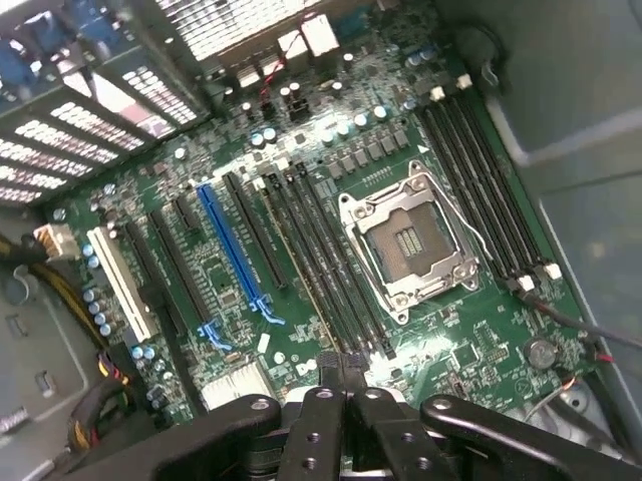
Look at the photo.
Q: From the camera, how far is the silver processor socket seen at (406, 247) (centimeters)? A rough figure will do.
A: Approx. 29 centimeters.
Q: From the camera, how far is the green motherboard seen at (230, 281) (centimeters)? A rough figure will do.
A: Approx. 29 centimeters.
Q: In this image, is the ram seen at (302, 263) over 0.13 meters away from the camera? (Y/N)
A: Y.
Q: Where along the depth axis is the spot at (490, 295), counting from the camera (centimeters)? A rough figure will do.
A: Approx. 29 centimeters.
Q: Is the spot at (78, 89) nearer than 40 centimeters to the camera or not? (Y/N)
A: Y.
